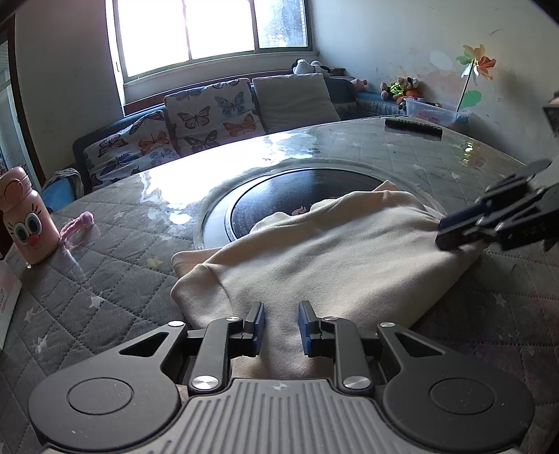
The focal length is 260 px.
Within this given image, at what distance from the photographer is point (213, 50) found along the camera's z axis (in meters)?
2.013

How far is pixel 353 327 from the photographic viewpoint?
0.096 meters

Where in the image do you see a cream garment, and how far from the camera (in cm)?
[314,251], 22.1 cm

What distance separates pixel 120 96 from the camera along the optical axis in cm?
142.1

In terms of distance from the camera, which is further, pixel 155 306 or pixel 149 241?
pixel 149 241

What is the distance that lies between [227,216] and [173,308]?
5.61 inches

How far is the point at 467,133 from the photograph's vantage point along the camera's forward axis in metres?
1.252

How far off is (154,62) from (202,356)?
279.0 centimetres

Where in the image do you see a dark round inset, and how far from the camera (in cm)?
(297, 188), 35.3 cm

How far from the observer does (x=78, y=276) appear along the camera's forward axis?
245 millimetres

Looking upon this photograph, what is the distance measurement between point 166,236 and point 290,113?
67.78 inches

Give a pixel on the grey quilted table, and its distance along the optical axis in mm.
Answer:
(104, 279), 238 mm

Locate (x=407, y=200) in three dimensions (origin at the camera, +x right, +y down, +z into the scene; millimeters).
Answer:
(142, -51, 269)

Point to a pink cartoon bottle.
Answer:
(29,223)

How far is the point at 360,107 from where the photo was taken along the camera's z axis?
1934 mm

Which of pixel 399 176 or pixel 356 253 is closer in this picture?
pixel 356 253

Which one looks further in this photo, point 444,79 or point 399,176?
point 444,79

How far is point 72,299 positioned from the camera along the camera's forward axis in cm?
21.5

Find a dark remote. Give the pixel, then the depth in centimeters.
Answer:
(412, 126), 57.3 centimeters

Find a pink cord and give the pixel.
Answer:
(75, 227)

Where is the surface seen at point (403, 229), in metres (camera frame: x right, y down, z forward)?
(0.116, -0.015, 0.230)

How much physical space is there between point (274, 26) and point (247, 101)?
1482mm

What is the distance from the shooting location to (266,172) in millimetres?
402
